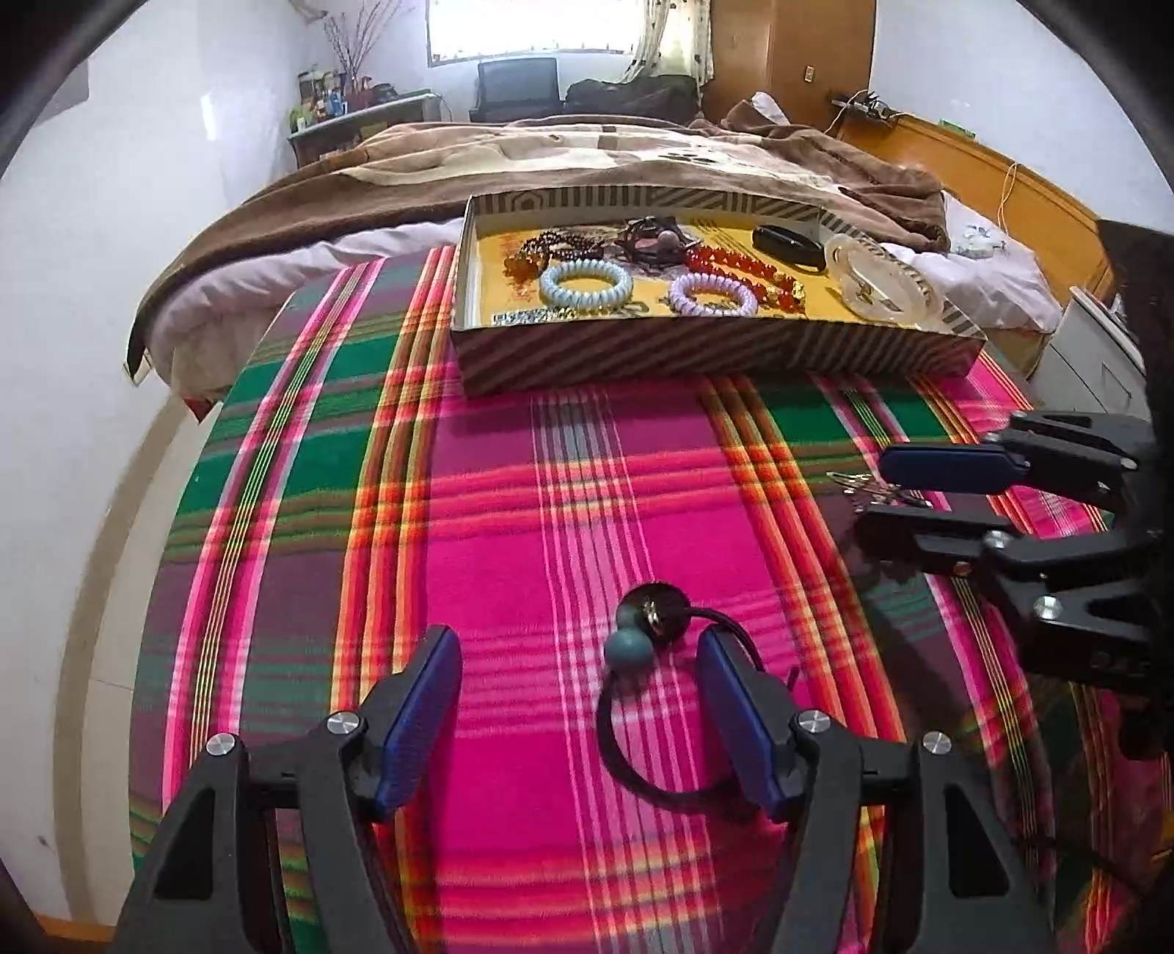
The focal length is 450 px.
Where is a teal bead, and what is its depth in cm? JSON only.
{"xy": [629, 650], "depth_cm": 11.4}
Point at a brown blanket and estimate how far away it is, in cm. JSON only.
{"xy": [422, 170], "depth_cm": 60.3}
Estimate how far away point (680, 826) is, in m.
0.095
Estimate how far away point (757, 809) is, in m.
0.096
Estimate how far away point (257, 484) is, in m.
0.162
